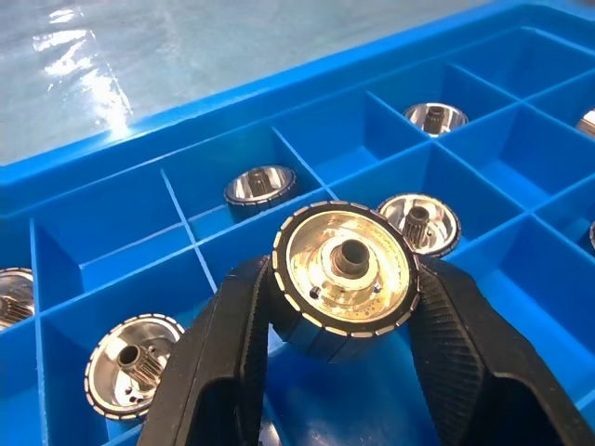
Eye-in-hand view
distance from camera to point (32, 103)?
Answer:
about 12.3 in
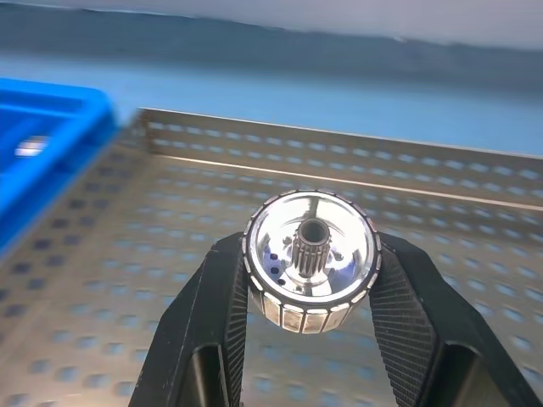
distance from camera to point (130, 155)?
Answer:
about 9.9 in
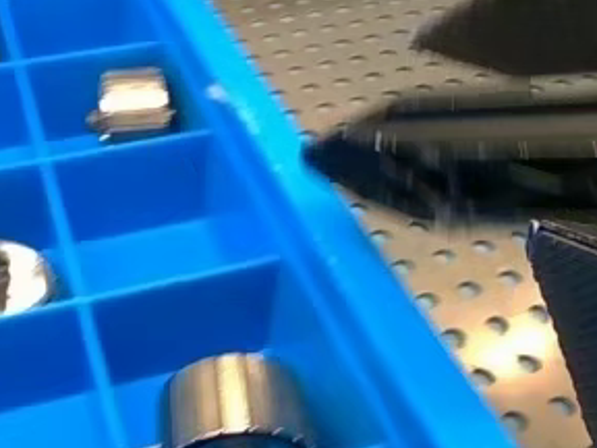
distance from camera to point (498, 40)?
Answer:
about 8.2 in
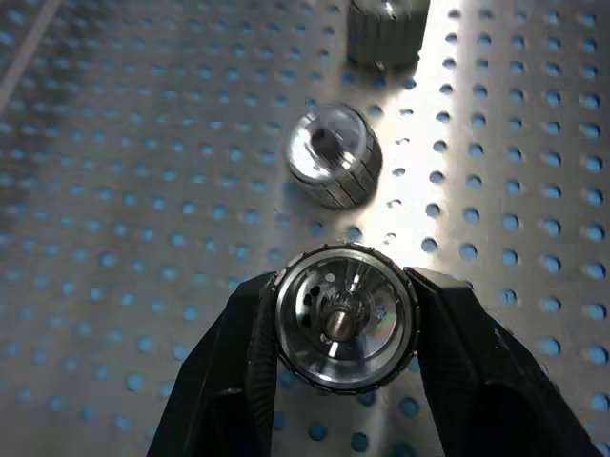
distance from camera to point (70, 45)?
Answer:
about 7.6 in
